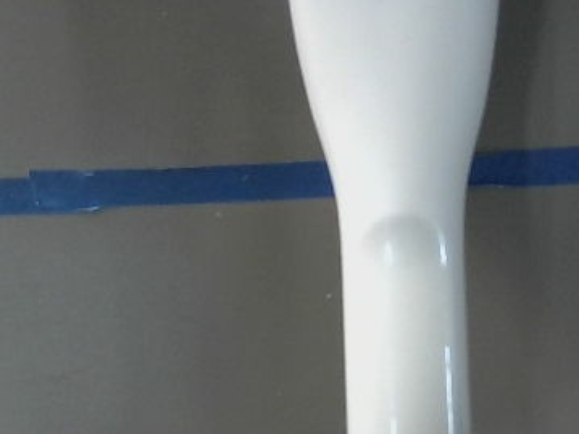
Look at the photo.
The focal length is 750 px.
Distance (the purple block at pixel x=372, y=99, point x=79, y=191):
No purple block in view.
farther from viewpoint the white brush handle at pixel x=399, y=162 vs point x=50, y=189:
Point x=50, y=189.
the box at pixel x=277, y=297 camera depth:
No box visible.
